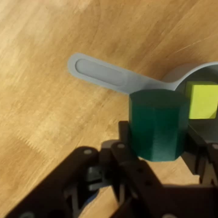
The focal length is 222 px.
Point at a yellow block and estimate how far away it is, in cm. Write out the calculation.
Location: (204, 101)
Edges: (203, 81), (203, 119)
Apparent span = 119 - 81 = 38 px
Real span: about 3.4 cm
Distance = focal length * real span / apparent span = 222 * 3.4 / 38 = 19.9 cm
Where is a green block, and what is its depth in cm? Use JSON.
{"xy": [159, 124], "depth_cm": 13.9}
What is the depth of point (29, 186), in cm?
26.0
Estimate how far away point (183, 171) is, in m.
0.273
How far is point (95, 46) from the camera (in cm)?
22.3
